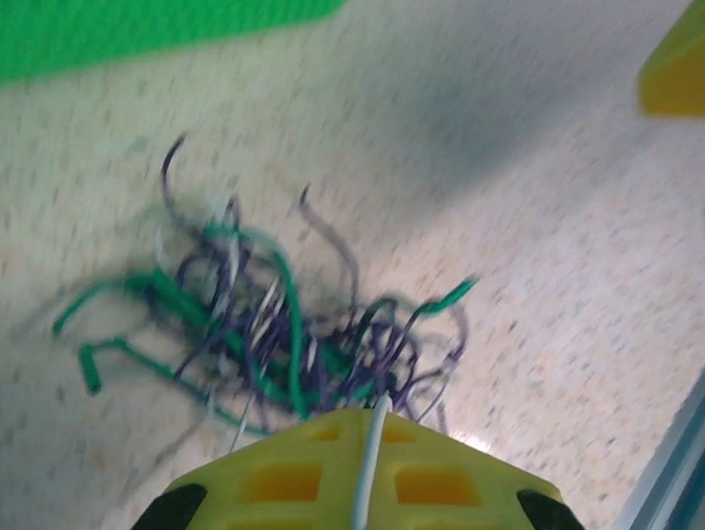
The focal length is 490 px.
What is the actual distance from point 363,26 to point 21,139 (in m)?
0.172

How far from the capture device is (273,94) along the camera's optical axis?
0.730 ft

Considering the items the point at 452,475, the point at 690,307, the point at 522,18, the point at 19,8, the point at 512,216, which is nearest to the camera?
the point at 452,475

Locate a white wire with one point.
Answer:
(368, 483)

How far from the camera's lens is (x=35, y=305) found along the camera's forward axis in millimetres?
161

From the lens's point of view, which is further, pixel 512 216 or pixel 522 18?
pixel 522 18

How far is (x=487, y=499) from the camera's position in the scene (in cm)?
6.2

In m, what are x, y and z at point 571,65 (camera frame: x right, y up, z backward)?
(0.147, 0.133, -0.321)

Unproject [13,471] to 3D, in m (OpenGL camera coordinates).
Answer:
(-0.101, -0.062, -0.146)

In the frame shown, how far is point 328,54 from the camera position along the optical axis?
0.242 meters

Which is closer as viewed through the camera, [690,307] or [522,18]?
[690,307]

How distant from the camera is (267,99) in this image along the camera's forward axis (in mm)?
220

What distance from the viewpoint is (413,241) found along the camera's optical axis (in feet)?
0.747

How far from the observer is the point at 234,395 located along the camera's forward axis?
0.579 ft

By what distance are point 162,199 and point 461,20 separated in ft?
0.698

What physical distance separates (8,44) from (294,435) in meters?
0.156

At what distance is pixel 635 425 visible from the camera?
244 millimetres

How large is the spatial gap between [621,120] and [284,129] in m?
0.239
